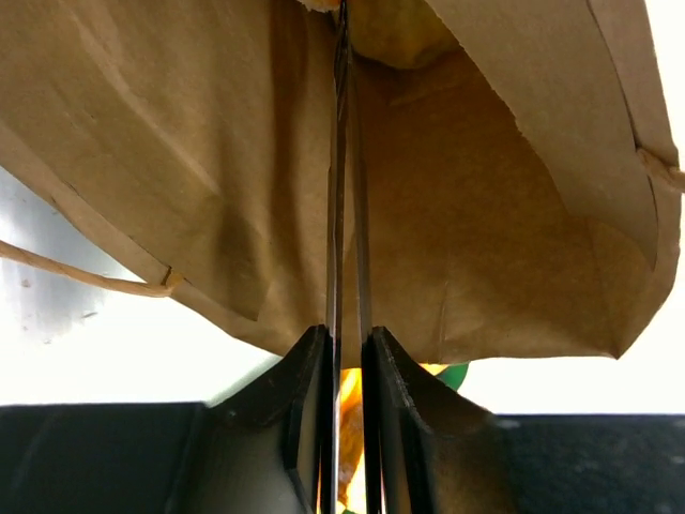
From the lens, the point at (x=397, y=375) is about 9.8 centimeters away.
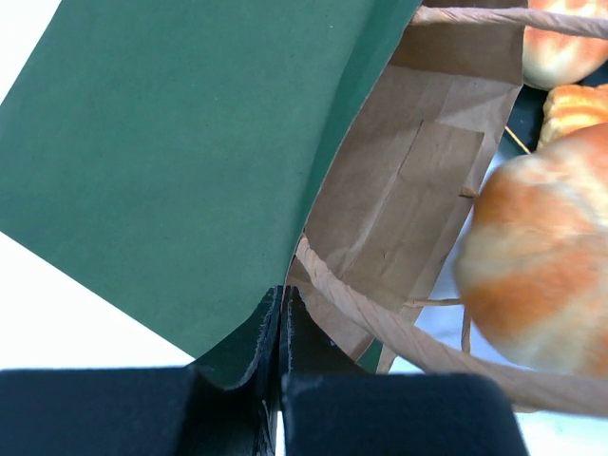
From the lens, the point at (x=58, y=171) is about 20.6 centimeters away.
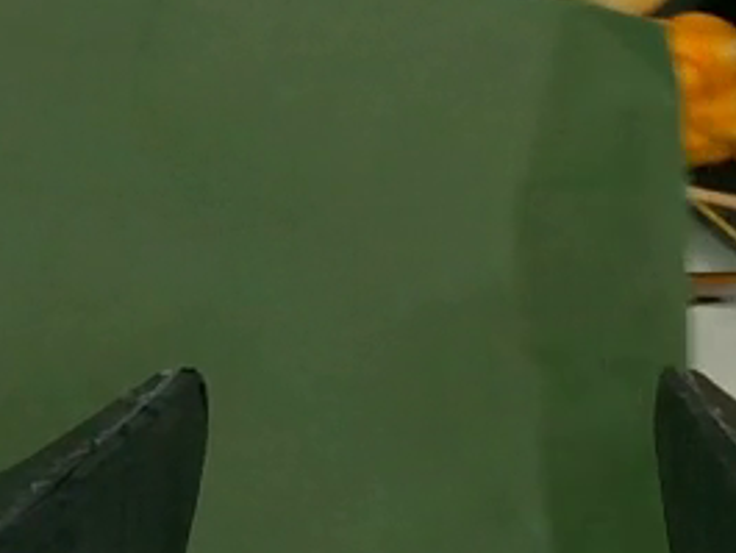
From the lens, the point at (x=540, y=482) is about 31.5 centimeters away.
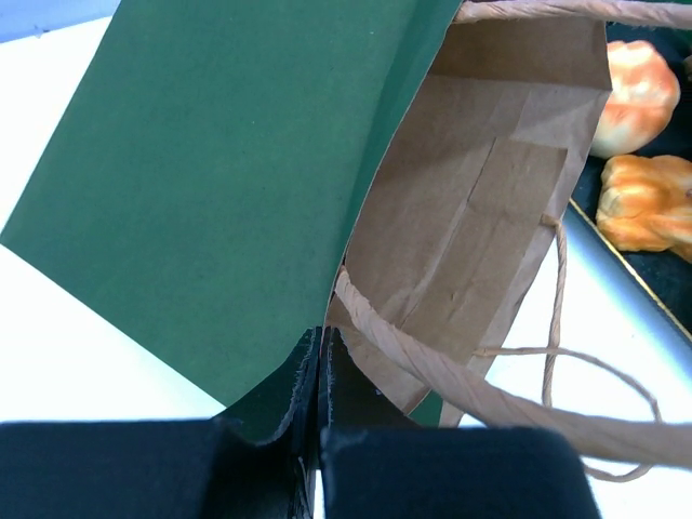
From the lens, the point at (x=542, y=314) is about 29.9 centimeters away.
